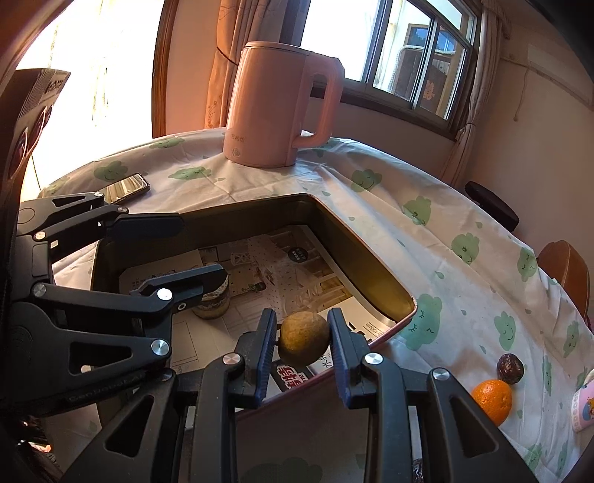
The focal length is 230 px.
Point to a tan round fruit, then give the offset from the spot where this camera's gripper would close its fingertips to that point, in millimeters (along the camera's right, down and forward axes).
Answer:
(303, 337), offset (1, 0, -31)

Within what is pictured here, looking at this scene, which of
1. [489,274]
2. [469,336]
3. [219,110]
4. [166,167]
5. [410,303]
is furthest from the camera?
[219,110]

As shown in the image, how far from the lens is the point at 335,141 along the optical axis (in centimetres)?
38.8

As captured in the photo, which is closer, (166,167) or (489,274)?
(489,274)

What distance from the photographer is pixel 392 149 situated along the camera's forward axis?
4.651 feet

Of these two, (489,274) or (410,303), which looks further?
(489,274)

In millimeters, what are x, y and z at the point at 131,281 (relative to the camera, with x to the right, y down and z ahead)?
(-141, 21, 153)

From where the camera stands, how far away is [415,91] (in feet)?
3.987

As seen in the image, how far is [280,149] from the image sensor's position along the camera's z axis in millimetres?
346

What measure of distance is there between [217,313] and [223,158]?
0.309m

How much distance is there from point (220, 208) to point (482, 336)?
294 mm

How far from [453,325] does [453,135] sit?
2.238m

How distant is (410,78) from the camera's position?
45.32 inches

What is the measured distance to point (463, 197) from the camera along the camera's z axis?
0.294 metres

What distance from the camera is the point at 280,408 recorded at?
0.382 ft

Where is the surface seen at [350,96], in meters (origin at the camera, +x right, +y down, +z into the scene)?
(0.284, -0.889, 1.025)

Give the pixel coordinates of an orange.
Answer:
(492, 399)

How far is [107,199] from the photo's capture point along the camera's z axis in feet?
0.731
